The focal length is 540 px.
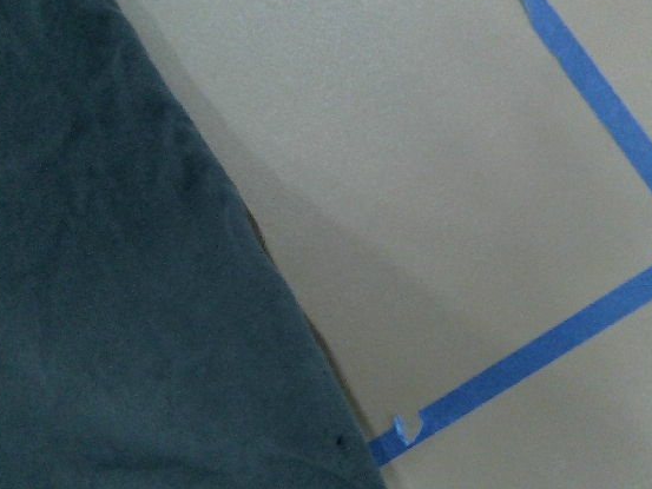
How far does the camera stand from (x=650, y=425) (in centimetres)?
18.9

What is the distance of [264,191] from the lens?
0.217 meters

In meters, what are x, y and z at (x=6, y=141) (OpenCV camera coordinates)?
(-0.134, -0.043, 0.233)

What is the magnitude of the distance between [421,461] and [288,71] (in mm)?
159

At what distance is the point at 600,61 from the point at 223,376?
0.181m

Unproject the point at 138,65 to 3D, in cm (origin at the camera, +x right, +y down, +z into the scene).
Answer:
(-7.7, -7.3, 22.5)

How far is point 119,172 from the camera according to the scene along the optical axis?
0.224 metres

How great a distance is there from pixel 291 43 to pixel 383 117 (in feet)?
0.158

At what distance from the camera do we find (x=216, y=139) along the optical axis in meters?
0.222

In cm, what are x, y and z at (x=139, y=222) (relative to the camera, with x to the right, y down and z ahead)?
(-7.4, -0.9, 22.0)

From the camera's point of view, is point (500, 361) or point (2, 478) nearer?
point (500, 361)

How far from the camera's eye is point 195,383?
20.7cm

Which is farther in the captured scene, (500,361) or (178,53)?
(178,53)

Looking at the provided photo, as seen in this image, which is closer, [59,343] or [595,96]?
[595,96]

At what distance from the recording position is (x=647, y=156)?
0.192 metres

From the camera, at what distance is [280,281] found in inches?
8.08

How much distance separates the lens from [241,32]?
0.221 meters

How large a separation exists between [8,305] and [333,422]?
14.3 cm

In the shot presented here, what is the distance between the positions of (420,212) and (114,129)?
129 millimetres

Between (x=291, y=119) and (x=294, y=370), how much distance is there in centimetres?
9.7

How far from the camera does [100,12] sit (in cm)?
23.0
